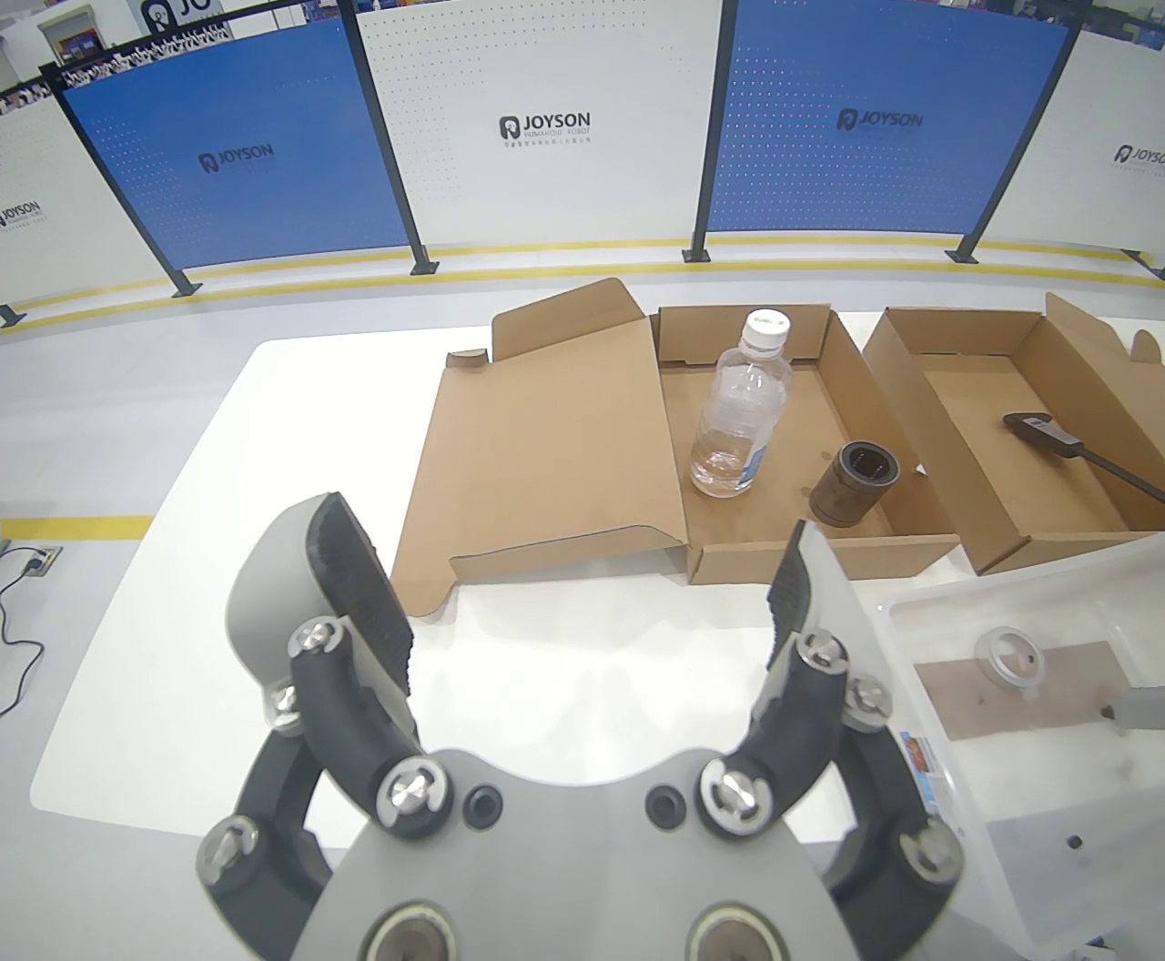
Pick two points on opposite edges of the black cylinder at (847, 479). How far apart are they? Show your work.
True size ≈ 4.9 cm
Endpoints: (830, 463), (874, 503)
Size in pixels = sqrt((874 - 830)^2 + (503 - 463)^2) = 59 px
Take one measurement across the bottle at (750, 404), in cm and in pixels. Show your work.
True size ≈ 5.7 cm
Endpoints: (710, 392), (780, 414)
Size in pixels = sqrt((780 - 710)^2 + (414 - 392)^2) = 73 px
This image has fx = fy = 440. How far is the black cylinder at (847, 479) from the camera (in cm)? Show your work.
Depth = focal length * true size / size in pixels = 440 * 4.9 / 59 = 36.5 cm
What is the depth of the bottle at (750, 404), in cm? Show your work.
Depth = focal length * true size / size in pixels = 440 * 5.7 / 73 = 34.4 cm
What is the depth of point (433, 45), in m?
1.639
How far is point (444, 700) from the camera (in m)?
0.345
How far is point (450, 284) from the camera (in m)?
2.198
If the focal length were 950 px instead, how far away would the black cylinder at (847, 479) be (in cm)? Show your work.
Depth = focal length * true size / size in pixels = 950 * 4.9 / 59 = 78.9 cm
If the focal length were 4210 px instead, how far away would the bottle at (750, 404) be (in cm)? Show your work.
Depth = focal length * true size / size in pixels = 4210 * 5.7 / 73 = 328.7 cm
